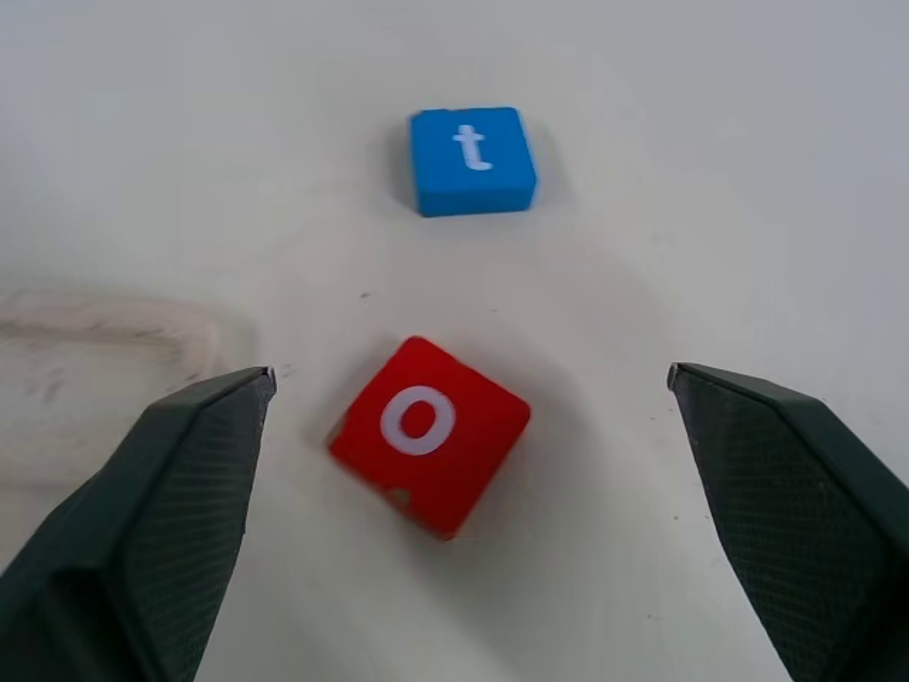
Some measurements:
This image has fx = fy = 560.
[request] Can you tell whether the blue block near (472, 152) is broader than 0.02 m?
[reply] Yep
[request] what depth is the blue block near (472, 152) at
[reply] 15.4 cm
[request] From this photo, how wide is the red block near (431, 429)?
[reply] 3.4 cm
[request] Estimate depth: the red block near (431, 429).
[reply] 12.1 cm
